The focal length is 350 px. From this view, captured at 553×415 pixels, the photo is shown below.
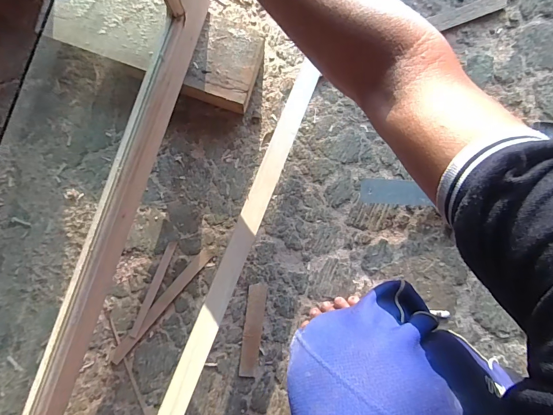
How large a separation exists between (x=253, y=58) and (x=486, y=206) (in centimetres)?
44.9

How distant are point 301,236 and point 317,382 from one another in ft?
1.246

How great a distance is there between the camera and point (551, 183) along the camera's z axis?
0.173 m

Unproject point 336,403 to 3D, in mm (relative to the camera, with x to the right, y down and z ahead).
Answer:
(37, 118, 209)

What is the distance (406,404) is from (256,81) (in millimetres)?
528

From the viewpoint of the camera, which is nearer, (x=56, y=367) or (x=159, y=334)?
(x=56, y=367)

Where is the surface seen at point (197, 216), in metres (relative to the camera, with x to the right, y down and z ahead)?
(-0.128, 0.016, 0.597)

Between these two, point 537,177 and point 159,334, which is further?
point 159,334

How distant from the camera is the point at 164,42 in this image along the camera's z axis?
469mm

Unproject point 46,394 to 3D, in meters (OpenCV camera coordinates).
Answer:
(-0.282, 0.232, 0.462)

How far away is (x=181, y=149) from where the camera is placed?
0.596m

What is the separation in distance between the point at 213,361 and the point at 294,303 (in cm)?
16.0

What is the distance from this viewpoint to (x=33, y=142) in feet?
1.931

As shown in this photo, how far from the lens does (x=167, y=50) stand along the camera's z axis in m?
0.471

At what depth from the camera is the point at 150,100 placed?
0.472 metres

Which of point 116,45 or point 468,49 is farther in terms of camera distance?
point 468,49

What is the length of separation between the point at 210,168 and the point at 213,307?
9.90 inches

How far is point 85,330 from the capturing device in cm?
49.2

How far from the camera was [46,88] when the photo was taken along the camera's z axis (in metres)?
0.583

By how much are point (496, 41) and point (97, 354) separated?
2.844ft

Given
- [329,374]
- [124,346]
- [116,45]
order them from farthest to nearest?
[124,346], [116,45], [329,374]

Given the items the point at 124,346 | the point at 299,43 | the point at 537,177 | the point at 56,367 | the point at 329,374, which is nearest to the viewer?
the point at 537,177

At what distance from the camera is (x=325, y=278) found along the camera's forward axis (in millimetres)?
594
